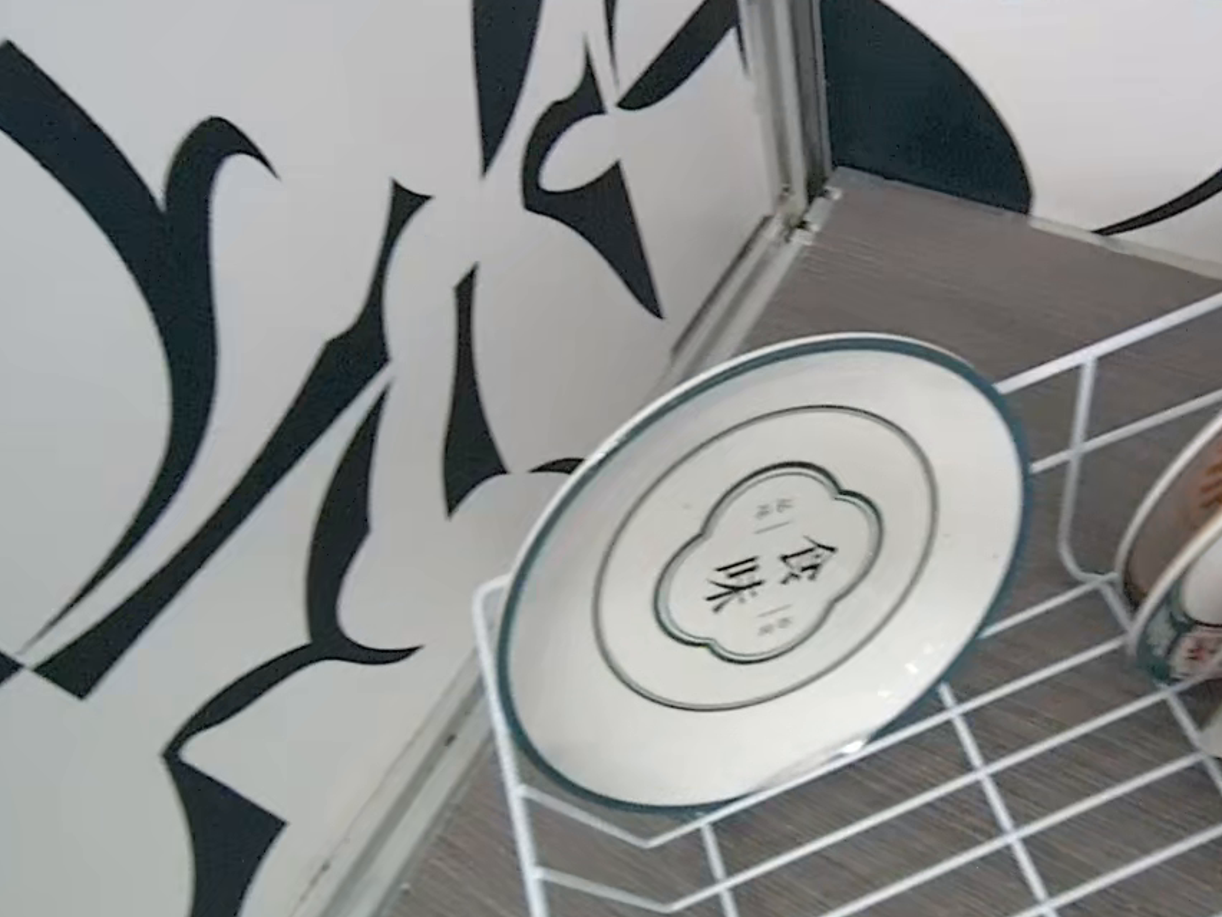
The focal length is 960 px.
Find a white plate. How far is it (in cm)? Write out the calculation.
Location: (762, 566)
Edges: (502, 692), (1018, 443)
Size in the image = sqrt((1018 - 502)**2 + (692 - 443)**2) = 573 px
Real size ~ 18.9 cm
Distance from the camera = focal length * real size / size in the image = 960 * 18.9 / 573 = 31.7 cm
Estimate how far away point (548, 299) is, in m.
0.489
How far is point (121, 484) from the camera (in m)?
0.323
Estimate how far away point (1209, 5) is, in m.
0.453
